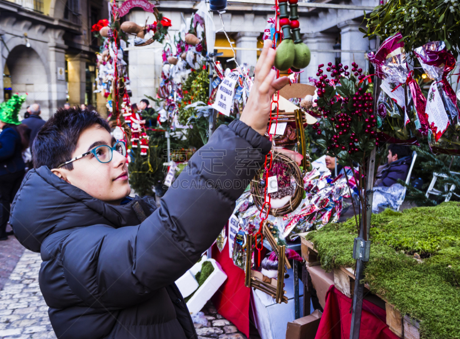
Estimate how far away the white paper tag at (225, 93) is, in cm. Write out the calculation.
Endpoints: (233, 71), (221, 113)
True size ≈ 35.6 cm
Size in the image = sqrt((233 - 221)^2 + (113 - 71)^2) = 44 px
Focal length ≈ 360 px
Distance from the camera = focal length * true size / size in the image = 360 * 35.6 / 44 = 291.3 cm
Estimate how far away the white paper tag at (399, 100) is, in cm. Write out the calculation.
Endpoints: (382, 79), (408, 122)
True size ≈ 20.9 cm
Size in the image = sqrt((408 - 382)^2 + (122 - 79)^2) = 50 px
Distance from the camera = focal length * true size / size in the image = 360 * 20.9 / 50 = 150.5 cm
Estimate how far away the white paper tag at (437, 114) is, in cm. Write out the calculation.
Endpoints: (434, 81), (437, 141)
True size ≈ 22.0 cm
Size in the image = sqrt((437 - 434)^2 + (141 - 81)^2) = 60 px
Distance from the camera = focal length * true size / size in the image = 360 * 22.0 / 60 = 132.0 cm
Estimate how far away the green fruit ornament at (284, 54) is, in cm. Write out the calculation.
Endpoints: (287, 39), (282, 70)
True size ≈ 7.2 cm
Size in the image = sqrt((287 - 282)^2 + (70 - 39)^2) = 31 px
Distance from the camera = focal length * true size / size in the image = 360 * 7.2 / 31 = 83.6 cm
